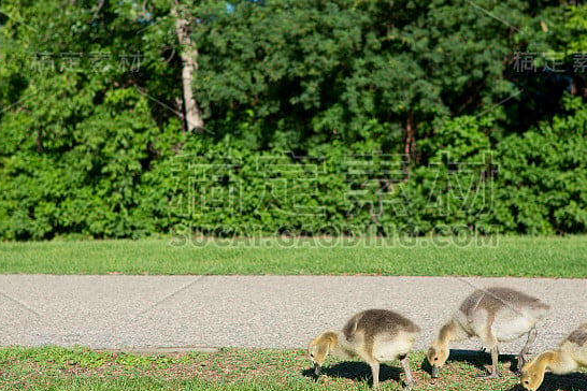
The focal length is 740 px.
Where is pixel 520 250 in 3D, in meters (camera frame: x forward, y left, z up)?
(12.96, -4.03, -0.98)

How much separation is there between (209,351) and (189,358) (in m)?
0.27

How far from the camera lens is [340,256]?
1280 centimetres

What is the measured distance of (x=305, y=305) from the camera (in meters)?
8.81

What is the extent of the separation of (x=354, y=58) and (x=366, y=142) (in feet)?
6.09

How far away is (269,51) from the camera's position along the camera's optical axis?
15831 millimetres

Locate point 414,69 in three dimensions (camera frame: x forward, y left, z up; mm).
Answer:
(15714, -2579, 2692)

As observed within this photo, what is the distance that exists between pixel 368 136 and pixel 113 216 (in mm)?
6195

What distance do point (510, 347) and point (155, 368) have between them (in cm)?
317

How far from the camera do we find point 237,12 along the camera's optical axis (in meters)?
16.2

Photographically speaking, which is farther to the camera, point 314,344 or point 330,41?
point 330,41

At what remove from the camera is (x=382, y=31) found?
55.7 ft

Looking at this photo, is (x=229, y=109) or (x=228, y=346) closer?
(x=228, y=346)

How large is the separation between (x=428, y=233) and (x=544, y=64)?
443cm

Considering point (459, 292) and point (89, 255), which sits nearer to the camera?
point (459, 292)

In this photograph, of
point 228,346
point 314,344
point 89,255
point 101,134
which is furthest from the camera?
point 101,134

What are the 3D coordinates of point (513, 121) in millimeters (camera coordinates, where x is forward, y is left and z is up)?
(17091, -5131, 1720)

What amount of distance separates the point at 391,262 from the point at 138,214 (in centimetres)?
758

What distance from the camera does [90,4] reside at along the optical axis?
57.9 feet

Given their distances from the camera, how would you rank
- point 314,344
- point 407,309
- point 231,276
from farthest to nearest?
point 231,276, point 407,309, point 314,344

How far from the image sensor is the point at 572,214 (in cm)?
1584

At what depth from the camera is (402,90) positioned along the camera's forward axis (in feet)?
51.3

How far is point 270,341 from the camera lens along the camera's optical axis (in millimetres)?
7042
